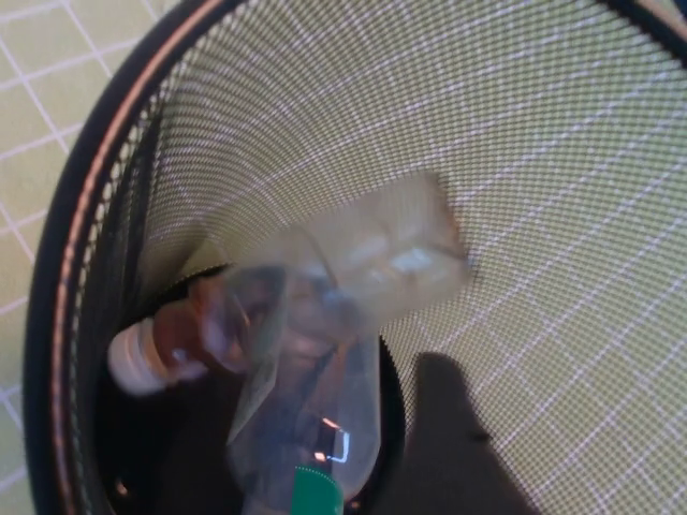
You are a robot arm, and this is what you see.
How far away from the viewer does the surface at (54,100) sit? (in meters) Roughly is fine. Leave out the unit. 0.40
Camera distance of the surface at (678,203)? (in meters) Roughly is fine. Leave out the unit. 0.57
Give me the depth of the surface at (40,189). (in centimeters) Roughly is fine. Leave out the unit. 38
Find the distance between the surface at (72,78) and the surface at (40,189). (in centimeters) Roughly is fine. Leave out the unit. 8
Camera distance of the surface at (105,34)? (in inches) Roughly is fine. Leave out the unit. 17
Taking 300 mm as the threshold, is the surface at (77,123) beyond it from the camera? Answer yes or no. Yes.
